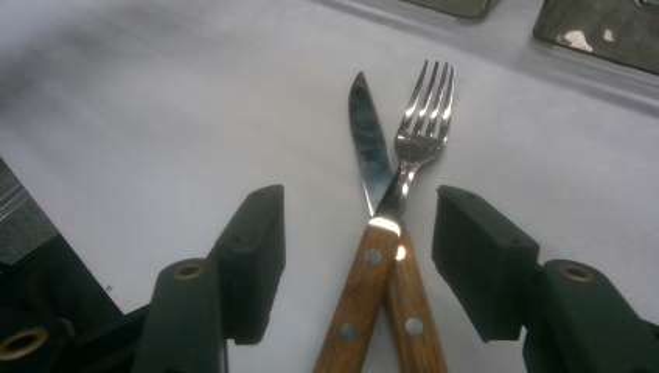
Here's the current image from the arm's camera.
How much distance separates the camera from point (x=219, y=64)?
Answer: Around 22.5 cm.
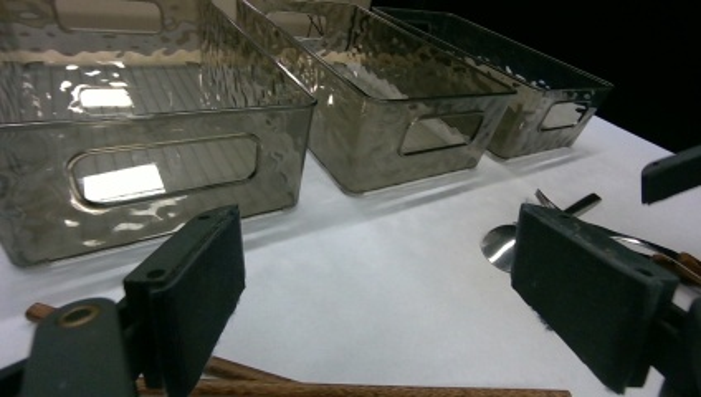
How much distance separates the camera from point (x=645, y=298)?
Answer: Around 6.1 cm.
